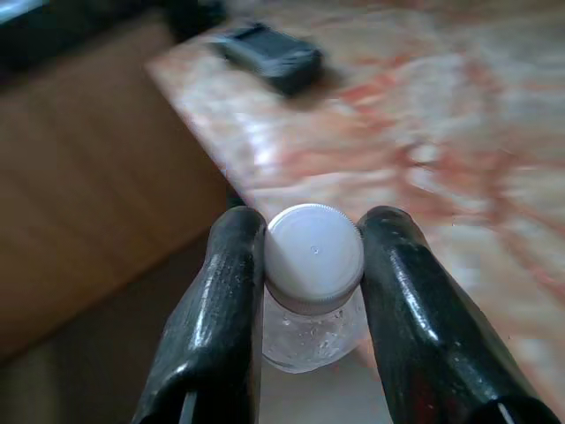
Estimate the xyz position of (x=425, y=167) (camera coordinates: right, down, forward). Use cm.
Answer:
(12.9, -4.1, 32.9)

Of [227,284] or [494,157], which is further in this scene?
[494,157]

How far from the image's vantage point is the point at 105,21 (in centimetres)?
82.3

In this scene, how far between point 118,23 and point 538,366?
0.974 m

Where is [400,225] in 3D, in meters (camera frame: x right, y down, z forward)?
(0.028, 0.003, 0.086)

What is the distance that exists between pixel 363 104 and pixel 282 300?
1.181 ft

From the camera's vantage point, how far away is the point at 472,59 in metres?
0.416

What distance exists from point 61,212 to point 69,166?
0.123 m

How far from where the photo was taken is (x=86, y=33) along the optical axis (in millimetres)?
820

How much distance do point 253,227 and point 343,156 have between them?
0.943 feet

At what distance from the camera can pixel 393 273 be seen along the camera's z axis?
0.071 m

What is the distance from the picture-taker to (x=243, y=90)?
483 mm

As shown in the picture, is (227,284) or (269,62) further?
(269,62)

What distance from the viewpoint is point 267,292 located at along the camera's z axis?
0.327 feet

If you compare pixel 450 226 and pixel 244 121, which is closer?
pixel 450 226

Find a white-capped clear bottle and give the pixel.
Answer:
[313, 282]

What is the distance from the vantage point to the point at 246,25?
21.55 inches

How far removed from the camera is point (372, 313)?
83 millimetres
